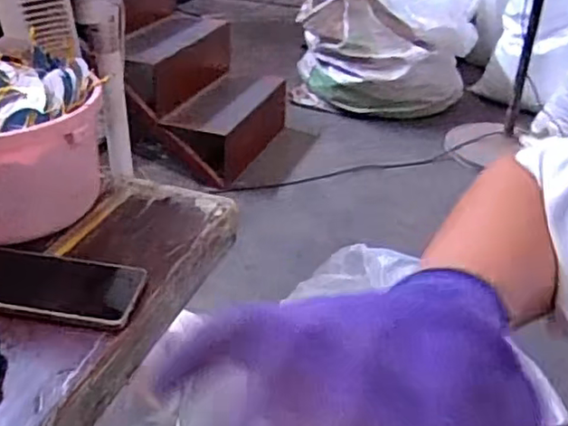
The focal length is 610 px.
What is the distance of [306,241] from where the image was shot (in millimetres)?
2044

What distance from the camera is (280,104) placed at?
8.302 feet

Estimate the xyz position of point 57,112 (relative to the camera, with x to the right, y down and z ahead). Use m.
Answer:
(-0.228, -0.101, 0.592)

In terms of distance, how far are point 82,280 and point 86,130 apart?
0.152m

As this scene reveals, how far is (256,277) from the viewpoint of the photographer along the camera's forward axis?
1.905m

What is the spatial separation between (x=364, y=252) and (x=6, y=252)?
478 millimetres

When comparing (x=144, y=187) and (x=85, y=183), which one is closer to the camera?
(x=85, y=183)

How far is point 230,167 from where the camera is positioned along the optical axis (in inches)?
88.75

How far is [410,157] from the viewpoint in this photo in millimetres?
2386

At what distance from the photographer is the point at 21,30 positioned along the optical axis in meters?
0.806

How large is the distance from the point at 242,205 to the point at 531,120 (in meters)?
1.312

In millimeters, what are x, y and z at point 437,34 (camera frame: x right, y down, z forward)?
(640, -754, 2604)

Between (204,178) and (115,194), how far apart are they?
147.0 cm

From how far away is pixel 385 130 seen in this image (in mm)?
2653

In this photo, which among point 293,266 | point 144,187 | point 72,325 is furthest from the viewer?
point 293,266

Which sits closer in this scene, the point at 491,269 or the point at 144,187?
the point at 491,269

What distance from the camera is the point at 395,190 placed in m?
2.240

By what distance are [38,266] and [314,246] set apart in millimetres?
1497

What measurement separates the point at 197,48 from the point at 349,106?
31.39 inches

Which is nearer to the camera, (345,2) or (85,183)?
(85,183)

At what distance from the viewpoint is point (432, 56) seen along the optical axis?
259.4 centimetres

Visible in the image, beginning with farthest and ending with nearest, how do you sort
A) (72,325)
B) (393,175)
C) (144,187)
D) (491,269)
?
1. (393,175)
2. (144,187)
3. (72,325)
4. (491,269)

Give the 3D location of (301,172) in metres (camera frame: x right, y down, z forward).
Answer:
(0.060, -0.150, 2.236)
